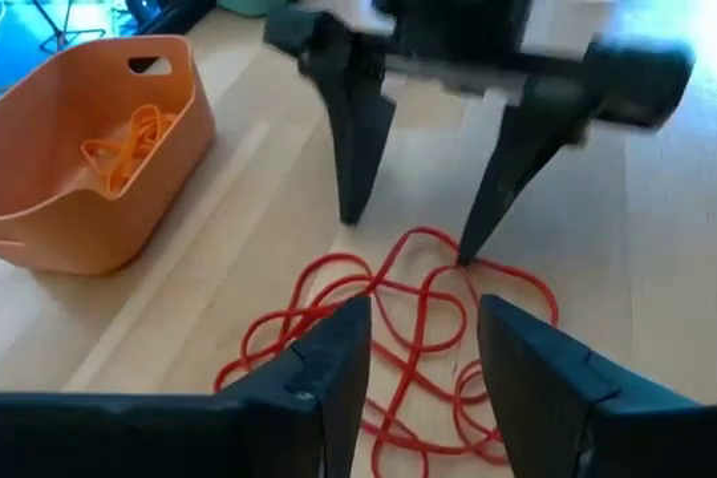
> Is the orange plastic tub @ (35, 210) sitting left or right of the fingertips? Reply in plain English.
In the photo, the orange plastic tub is found to the left of the gripper.
> What's the distance from my viewpoint to the orange plastic tub (m)? No need to be exact. Reply in plain English.
The distance from the camera to the orange plastic tub comes out to 0.18 m.
